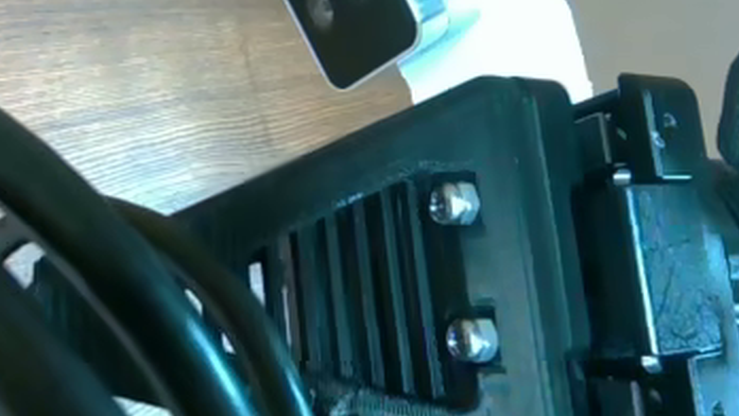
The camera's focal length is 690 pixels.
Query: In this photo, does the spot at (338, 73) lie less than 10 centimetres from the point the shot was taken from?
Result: nope
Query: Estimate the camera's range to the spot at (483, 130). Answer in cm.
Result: The spot at (483, 130) is at a depth of 11.1 centimetres.
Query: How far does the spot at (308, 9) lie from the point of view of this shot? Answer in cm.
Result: The spot at (308, 9) has a depth from the camera of 16.9 centimetres.
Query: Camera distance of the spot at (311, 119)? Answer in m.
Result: The spot at (311, 119) is at a depth of 0.501 metres.
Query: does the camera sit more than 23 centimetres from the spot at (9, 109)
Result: yep
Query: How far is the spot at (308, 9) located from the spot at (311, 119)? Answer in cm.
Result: The actual distance between the spot at (308, 9) and the spot at (311, 119) is close to 33.3 centimetres.
